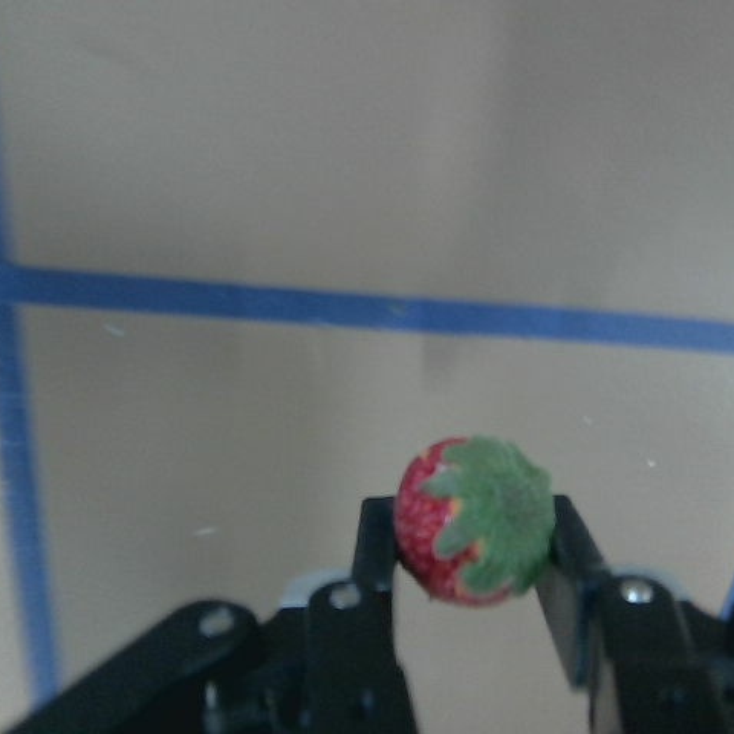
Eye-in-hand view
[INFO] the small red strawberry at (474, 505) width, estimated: 3 cm
